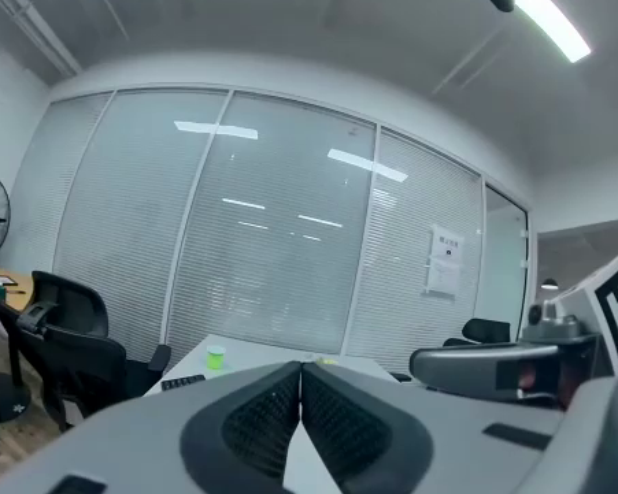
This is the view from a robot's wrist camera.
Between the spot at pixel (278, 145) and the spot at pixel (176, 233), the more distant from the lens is the spot at pixel (278, 145).
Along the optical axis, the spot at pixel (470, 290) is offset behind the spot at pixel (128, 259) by 0.38 meters.
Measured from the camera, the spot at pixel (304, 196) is 1.22 meters away.
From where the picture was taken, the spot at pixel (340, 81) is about 1.39 meters away.
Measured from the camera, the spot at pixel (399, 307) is 1.24 meters away.
